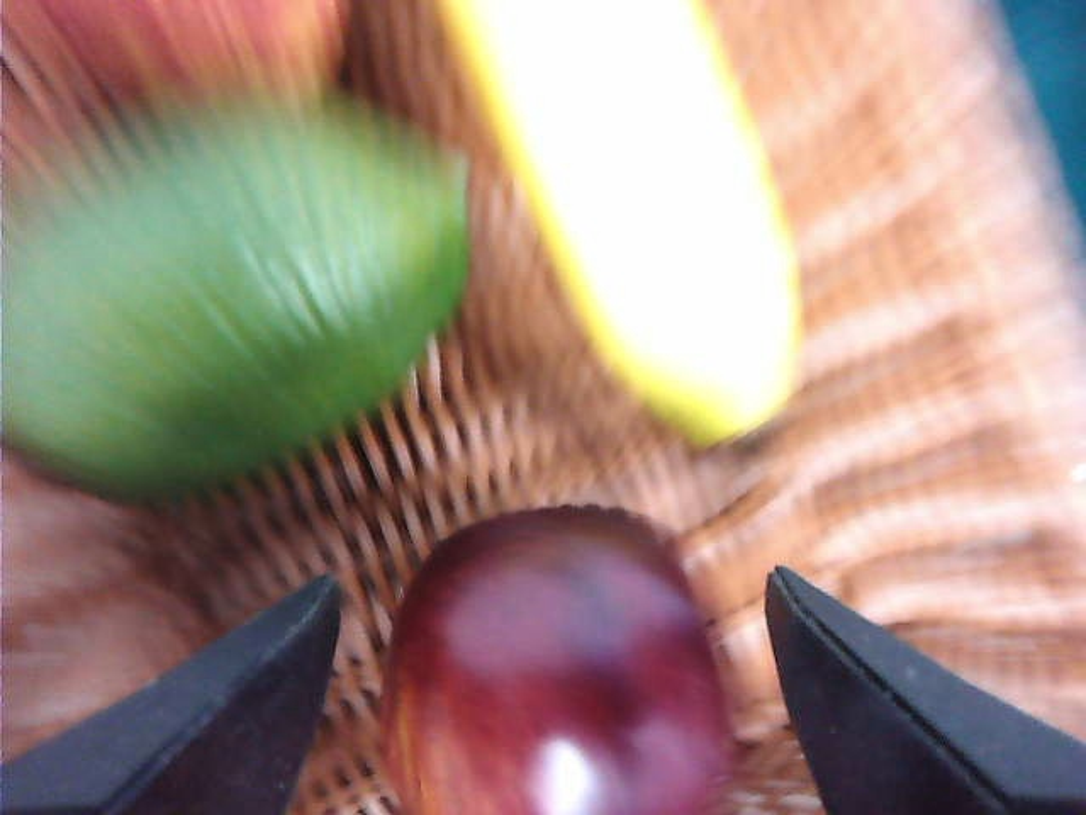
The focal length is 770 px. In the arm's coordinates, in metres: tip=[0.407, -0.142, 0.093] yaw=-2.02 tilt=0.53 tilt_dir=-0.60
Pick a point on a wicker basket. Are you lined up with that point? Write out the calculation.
Wicker basket: pixel (918, 476)
Spot straight below the gripper: (554, 587)
Error right in the picture ≈ 0.075 m
Error up in the picture ≈ 0.020 m
Picture right, in the arm's axes = (cos(yaw), sin(yaw)) = (cos(-2.02), sin(-2.02)) = (-0.434, -0.901)
Picture up, in the arm's axes = (-sin(yaw), cos(yaw)) = (0.901, -0.434)
Move = error right * picture right + error up * picture up = 0.075 * (-0.434, -0.901) + 0.020 * (0.901, -0.434) = (-0.015, -0.076) m
Goal = tip + move = (0.407, -0.142) + (-0.015, -0.076) = (0.392, -0.218) m
Length of the move = sqrt((-0.015)^2 + (-0.076)^2) = 0.077 m
Lined up (within 0.02 m)? 0.077 >= 0.02, so no
